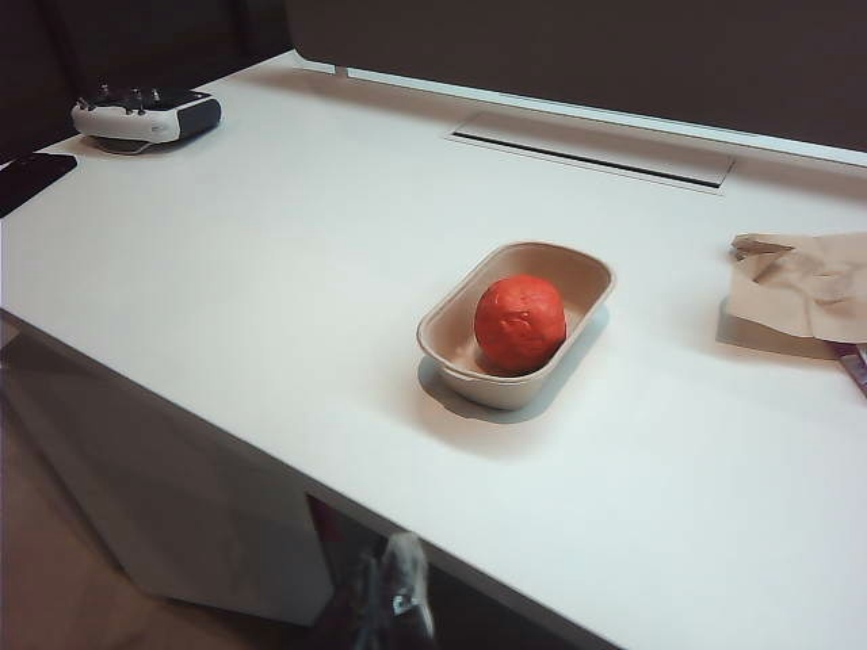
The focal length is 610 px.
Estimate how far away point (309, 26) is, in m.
1.083
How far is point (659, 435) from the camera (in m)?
0.446
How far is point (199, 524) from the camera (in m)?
0.896
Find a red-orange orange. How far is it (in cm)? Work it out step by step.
Position in the image: (518, 324)
Edge pixels: (475, 333), (565, 316)
Span in the image = sqrt((565 - 475)**2 + (333 - 316)**2) = 92 px
True span ~ 7.0 cm
Distance = focal length * true span / span in the image = 610 * 7.0 / 92 = 46.4 cm
